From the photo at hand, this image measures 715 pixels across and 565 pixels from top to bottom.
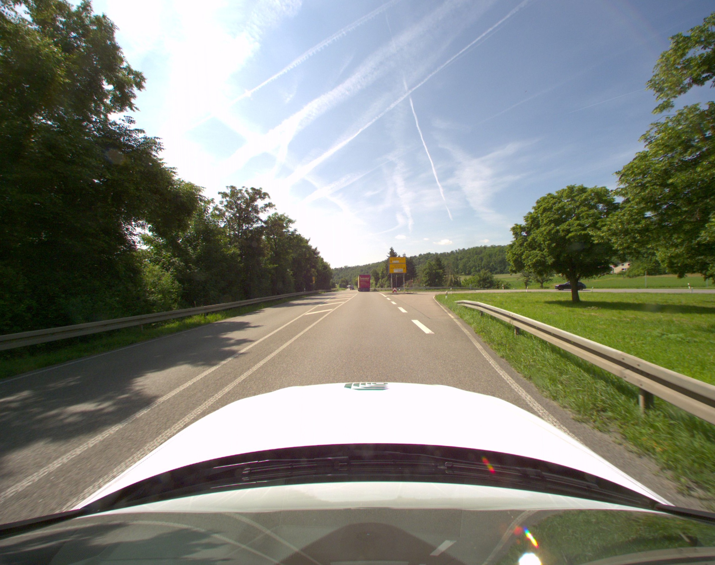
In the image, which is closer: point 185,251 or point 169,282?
point 169,282

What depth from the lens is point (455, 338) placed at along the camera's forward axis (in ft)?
23.4

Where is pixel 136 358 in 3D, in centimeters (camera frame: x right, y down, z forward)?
(-514, 174, 607)

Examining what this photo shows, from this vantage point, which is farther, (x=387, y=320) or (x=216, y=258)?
(x=216, y=258)

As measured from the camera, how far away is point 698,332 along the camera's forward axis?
9.55 m

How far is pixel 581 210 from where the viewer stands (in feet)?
70.6

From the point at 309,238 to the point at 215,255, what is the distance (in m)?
38.4

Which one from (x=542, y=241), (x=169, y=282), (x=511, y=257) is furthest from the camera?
(x=511, y=257)

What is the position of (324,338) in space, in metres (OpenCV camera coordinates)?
(-1.04, 1.57, 7.37)

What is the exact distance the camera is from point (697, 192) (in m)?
9.78

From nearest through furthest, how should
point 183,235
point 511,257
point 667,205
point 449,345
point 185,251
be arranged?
point 449,345, point 667,205, point 183,235, point 185,251, point 511,257

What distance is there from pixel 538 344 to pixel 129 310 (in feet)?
48.0

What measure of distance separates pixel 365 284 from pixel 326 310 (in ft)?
148

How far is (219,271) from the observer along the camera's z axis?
64.5ft

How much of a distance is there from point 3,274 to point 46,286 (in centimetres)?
106

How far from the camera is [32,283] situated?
813cm

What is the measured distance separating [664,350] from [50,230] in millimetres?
16993

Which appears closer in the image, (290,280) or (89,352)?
(89,352)

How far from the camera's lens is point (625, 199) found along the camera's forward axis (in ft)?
38.6

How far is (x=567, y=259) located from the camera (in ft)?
80.1

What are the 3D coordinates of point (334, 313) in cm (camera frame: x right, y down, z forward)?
(-141, 163, 1341)

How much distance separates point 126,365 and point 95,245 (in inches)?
234

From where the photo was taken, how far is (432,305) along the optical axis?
1793 cm
